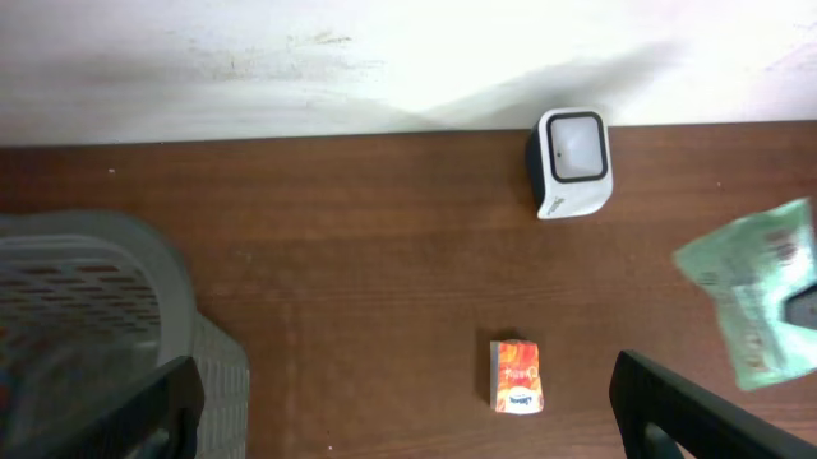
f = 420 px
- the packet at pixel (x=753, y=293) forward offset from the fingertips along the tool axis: 15 cm
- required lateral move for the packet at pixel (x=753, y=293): right
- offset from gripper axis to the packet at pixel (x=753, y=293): right: 22 cm and down: 8 cm
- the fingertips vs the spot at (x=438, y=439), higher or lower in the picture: higher
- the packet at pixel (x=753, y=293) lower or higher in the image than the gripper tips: higher
